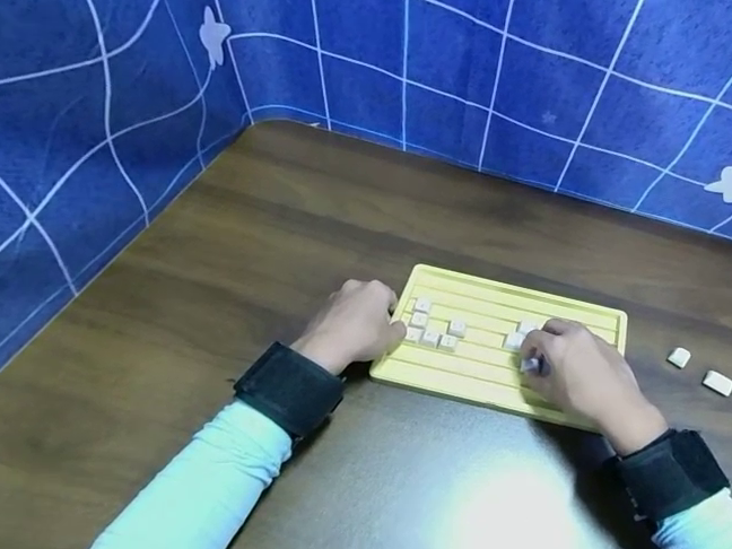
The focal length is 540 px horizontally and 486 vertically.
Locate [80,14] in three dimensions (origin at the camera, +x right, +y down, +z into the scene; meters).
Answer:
(-0.177, -0.186, 0.406)

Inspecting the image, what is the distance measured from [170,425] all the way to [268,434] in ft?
0.461

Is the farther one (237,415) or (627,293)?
(627,293)

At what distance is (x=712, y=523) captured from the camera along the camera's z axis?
325 mm

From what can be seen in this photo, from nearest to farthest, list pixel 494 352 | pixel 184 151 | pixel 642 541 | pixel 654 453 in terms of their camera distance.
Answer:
pixel 654 453 < pixel 642 541 < pixel 494 352 < pixel 184 151

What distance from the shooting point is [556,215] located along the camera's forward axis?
0.638 metres

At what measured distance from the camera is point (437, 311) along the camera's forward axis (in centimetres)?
54.4

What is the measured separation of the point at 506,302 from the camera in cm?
54.8

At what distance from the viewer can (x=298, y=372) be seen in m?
0.410

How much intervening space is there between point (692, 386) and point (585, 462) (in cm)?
14.7

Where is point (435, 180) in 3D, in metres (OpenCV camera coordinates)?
(0.087, -0.133, 0.684)

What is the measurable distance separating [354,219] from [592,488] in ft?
1.312

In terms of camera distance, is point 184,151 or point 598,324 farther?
point 184,151

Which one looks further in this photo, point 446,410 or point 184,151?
point 184,151

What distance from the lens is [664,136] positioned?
48.9cm

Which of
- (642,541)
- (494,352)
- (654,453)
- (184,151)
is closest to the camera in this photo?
(654,453)

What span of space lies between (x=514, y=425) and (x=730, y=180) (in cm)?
36.4

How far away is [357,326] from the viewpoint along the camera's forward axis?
1.465ft

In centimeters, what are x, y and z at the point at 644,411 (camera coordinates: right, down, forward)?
(20.9, 11.7, 37.5)

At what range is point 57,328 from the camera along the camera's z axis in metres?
0.580

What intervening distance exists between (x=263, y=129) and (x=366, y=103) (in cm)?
16.5

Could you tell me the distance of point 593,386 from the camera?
393 millimetres

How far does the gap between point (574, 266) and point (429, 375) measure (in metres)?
0.226
